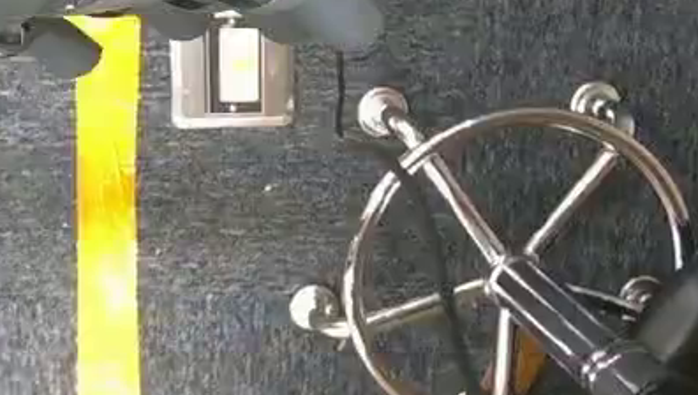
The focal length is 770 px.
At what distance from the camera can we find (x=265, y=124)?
29.16 inches

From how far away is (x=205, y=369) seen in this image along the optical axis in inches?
30.83

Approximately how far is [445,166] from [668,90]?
0.261 meters

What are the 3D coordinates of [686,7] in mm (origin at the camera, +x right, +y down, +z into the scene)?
(313, -181, 804)

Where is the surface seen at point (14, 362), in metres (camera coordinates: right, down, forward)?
(-0.339, 0.170, 0.736)

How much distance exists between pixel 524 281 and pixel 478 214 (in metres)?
0.072

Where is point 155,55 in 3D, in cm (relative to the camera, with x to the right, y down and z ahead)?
(-18.2, -13.5, 70.6)

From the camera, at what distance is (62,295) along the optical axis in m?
0.733

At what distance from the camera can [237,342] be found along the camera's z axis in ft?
2.574

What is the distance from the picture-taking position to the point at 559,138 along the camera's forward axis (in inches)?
31.72

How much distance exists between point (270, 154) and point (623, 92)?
34.5 cm

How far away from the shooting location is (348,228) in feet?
2.580

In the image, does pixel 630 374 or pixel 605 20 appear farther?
pixel 605 20

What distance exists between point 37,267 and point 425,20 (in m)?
0.445

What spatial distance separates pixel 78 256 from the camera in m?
0.728

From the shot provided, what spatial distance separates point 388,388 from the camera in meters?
0.712

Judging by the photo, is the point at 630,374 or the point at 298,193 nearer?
the point at 630,374

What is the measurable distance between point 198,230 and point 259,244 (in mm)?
64

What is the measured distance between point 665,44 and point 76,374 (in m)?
0.664

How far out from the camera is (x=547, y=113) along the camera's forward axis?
0.684m
